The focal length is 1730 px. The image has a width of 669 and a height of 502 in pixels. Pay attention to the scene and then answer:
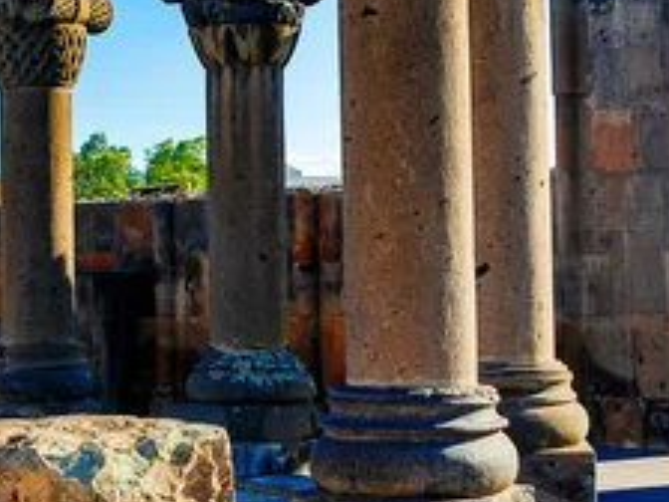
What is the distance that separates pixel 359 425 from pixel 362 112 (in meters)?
1.17

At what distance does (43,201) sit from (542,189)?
18.4 feet

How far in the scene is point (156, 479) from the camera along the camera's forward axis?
17.5 feet

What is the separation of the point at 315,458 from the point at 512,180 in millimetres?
1843

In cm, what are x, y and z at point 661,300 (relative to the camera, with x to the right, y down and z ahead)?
(274, 40, 1472)

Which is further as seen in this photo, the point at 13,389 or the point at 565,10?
the point at 565,10

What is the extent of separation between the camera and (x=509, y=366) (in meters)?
7.95

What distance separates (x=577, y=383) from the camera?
15.4m

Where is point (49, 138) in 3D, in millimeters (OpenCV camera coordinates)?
(-2103, -823, 12677)

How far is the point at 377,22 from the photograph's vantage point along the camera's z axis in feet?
21.5

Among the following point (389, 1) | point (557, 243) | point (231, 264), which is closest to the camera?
point (389, 1)

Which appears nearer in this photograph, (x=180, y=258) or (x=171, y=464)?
(x=171, y=464)

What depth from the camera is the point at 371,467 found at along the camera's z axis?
21.2ft

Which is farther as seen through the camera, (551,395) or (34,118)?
(34,118)

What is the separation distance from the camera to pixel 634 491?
36.7ft

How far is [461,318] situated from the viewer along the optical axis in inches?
260

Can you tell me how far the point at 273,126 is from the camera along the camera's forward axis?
39.0ft

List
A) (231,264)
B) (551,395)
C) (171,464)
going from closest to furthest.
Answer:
(171,464)
(551,395)
(231,264)

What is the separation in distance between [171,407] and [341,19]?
666 cm

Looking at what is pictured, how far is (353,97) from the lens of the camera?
6.57m

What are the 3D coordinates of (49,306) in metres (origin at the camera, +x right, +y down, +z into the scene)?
(-2.09, 0.41, 12.69)

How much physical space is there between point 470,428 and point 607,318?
8914 mm

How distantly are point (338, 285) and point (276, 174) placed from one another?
13.6 ft
